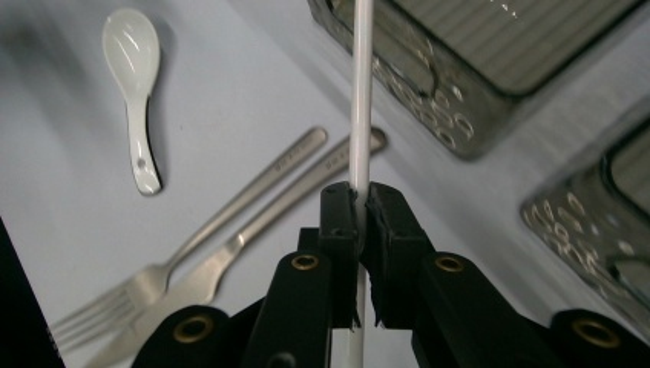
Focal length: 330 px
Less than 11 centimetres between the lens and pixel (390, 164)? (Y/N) N.
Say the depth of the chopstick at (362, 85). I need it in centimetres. 11.1 centimetres.
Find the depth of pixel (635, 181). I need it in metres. 0.169 metres.
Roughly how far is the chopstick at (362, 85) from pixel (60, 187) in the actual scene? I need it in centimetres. 24.1 centimetres.
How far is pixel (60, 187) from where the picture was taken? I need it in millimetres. 238 millimetres.
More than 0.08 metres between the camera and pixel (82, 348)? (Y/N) Y.
